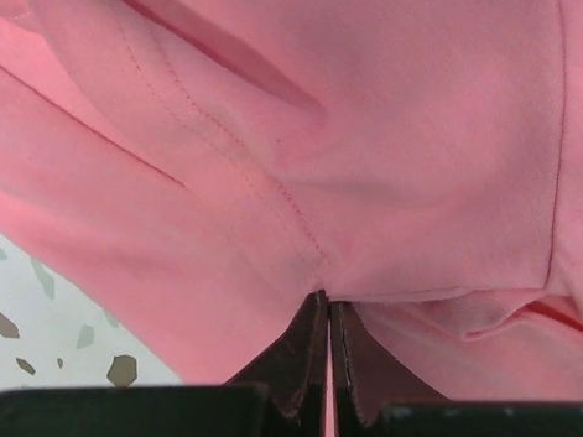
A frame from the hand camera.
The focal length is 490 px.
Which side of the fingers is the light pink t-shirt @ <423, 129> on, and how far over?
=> It comes to 23 mm right.
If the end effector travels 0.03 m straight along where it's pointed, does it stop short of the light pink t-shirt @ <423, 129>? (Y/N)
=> N
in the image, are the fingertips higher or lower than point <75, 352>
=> The fingertips are higher in the image.
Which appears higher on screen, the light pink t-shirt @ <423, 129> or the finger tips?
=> In the picture, the light pink t-shirt @ <423, 129> appears higher than the finger tips.
